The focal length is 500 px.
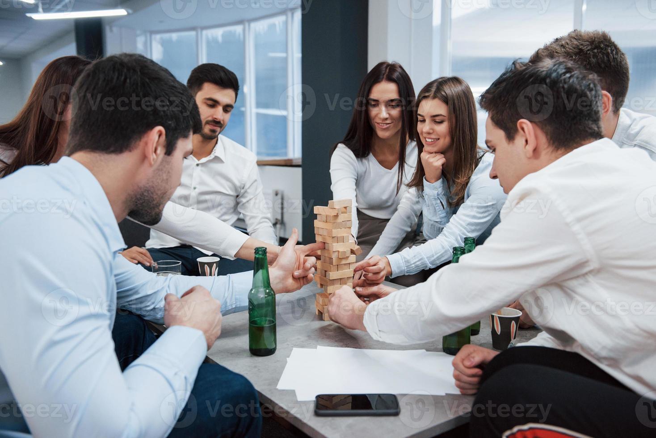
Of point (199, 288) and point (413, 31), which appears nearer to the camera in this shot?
point (199, 288)

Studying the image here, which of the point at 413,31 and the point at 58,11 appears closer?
the point at 413,31

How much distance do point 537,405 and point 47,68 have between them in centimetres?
194

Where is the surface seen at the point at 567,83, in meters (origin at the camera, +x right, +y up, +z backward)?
(0.57, 0.32, -1.20)

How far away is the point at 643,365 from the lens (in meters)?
1.03

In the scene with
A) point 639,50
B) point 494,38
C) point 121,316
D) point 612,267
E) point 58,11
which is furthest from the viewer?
point 58,11

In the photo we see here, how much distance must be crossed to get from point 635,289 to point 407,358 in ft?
1.90

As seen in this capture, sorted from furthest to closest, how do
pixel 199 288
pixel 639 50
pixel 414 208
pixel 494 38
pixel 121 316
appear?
pixel 494 38, pixel 639 50, pixel 414 208, pixel 121 316, pixel 199 288

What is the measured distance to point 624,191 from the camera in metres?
1.03

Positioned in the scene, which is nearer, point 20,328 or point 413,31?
point 20,328

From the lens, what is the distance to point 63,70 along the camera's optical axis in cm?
185

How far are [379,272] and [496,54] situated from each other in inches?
116

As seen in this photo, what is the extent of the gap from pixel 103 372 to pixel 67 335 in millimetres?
89

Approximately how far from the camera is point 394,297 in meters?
1.32

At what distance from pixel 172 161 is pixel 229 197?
6.40 feet

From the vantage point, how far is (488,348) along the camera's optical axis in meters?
1.32

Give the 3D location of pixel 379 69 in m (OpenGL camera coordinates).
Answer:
(0.30, 0.87, -2.90)

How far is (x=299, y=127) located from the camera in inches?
313

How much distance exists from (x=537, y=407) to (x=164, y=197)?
935 millimetres

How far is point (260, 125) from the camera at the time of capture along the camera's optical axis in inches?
343

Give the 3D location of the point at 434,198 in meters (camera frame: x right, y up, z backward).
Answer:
(0.52, 0.10, -2.42)

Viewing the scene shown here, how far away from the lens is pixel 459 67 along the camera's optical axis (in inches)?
171

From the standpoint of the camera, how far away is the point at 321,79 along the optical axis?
441cm
